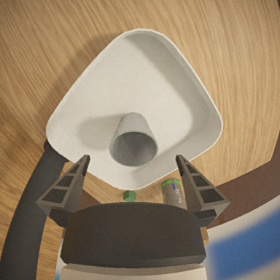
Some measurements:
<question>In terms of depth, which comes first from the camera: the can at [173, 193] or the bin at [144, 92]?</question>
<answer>Between the can at [173, 193] and the bin at [144, 92], the one closer to the camera is the bin.</answer>
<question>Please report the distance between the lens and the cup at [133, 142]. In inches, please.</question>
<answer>The distance between the lens and the cup at [133, 142] is 12.8 in.</answer>
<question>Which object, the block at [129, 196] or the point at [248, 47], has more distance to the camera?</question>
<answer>Looking at the block at [129, 196] and the point at [248, 47], the one further back is the block at [129, 196].</answer>
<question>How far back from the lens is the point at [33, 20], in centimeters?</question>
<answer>The camera is separated from the point at [33, 20] by 16.0 cm.</answer>
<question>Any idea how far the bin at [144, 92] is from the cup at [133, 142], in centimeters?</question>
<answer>The distance from the bin at [144, 92] to the cup at [133, 142] is 11.3 cm.</answer>
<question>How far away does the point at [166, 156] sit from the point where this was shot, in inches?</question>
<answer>Measured from the camera, the point at [166, 156] is 15.1 in away.</answer>
